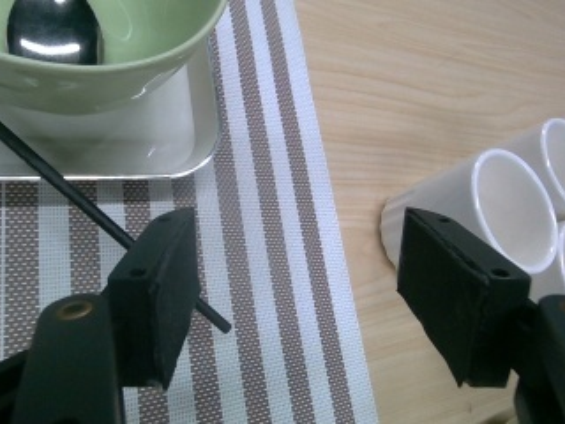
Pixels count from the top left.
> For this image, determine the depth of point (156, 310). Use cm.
7 cm
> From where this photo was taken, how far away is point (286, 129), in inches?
9 in
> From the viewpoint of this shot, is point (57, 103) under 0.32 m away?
yes
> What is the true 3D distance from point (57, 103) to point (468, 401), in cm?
26 cm
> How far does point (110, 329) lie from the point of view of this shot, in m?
0.06 m
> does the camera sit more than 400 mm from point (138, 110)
no
